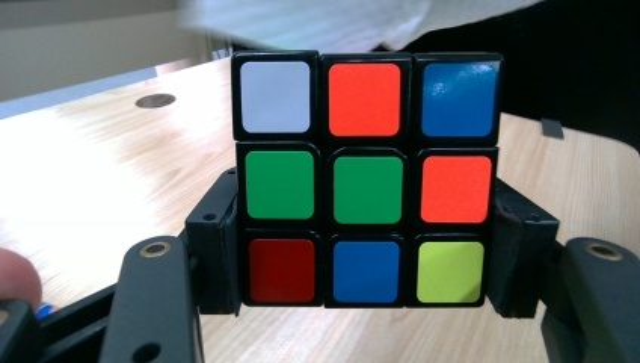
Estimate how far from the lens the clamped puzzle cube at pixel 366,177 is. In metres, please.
Roughly 0.075 m from the viewpoint.
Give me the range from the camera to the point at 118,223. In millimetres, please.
Maybe 239 mm.
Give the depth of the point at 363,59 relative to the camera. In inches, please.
It's about 2.8 in away.
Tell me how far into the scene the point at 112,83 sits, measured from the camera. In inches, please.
Somewhere near 59.6 in.
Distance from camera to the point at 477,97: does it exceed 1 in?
Yes
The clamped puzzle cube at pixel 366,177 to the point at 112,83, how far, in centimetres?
179.6 cm
